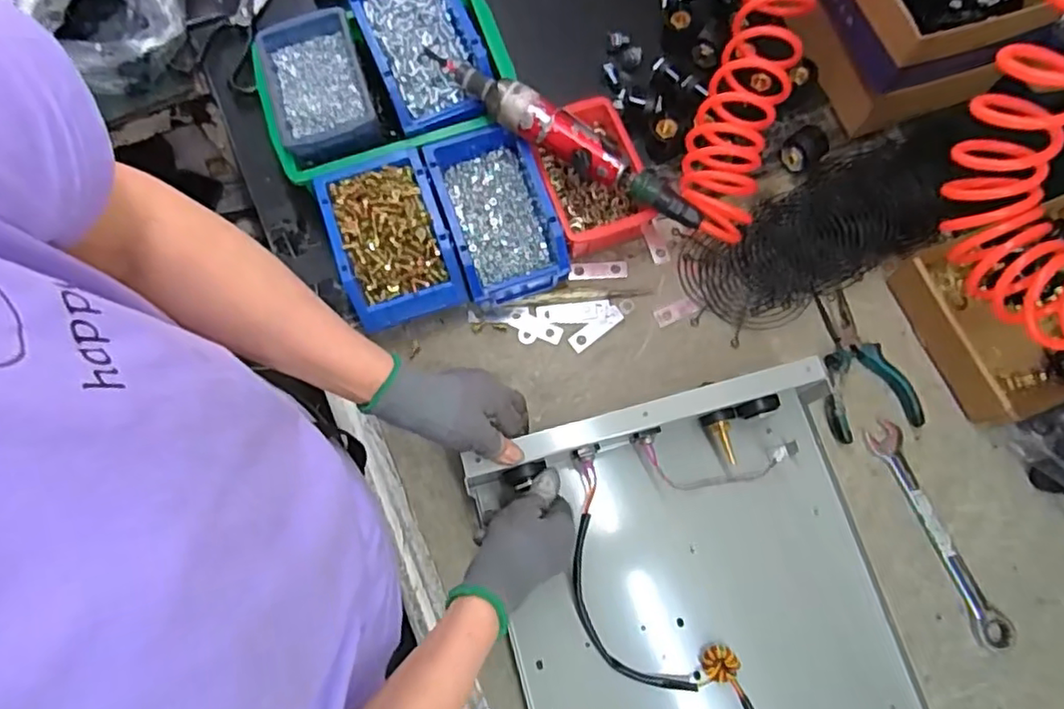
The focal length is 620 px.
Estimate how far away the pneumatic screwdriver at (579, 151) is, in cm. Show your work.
Edges: (426, 50), (700, 226)
Physical span across the line of sight ≈ 30.8 cm
Apparent span = √((700 − 426)² + (226 − 50)²) = 326 px
Depth = focal length × physical span ÷ apparent span = 620 × 30.8 ÷ 326 = 58.6 cm
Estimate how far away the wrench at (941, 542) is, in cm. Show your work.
Edges: (876, 425), (1004, 649)
Physical span across the line of sight ≈ 24.0 cm
Apparent span = √((1004 − 876)² + (649 − 425)²) = 258 px
Depth = focal length × physical span ÷ apparent span = 620 × 24.0 ÷ 258 = 57.7 cm
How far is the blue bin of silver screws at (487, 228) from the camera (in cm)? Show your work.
Edges: (470, 131), (525, 299)
Physical span across the line of sight ≈ 17.7 cm
Apparent span = √((525 − 470)² + (299 − 131)²) = 177 px
Depth = focal length × physical span ÷ apparent span = 620 × 17.7 ÷ 177 = 62.0 cm
